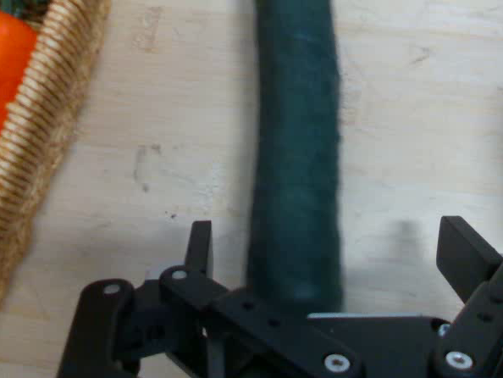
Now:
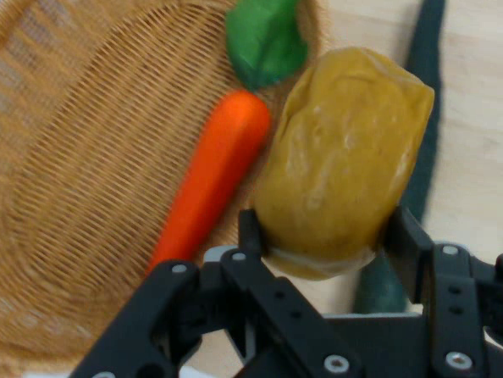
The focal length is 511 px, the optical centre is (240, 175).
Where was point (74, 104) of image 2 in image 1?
out of view
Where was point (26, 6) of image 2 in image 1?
out of view
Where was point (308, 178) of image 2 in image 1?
out of view
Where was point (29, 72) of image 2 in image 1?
out of view
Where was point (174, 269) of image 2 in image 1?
on the gripper
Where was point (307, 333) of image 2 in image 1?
on the gripper
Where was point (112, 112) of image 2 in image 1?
out of view
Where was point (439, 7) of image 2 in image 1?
out of view
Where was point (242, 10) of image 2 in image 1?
out of view
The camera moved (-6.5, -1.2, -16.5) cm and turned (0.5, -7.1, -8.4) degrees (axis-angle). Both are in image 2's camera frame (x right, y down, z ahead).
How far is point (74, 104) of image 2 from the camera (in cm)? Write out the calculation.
Match in image 1: out of view, so can't triangulate
Depth by eye: about 44.9 cm
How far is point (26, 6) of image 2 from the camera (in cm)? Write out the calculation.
Match in image 1: out of view, so can't triangulate
Depth by eye: about 42.2 cm
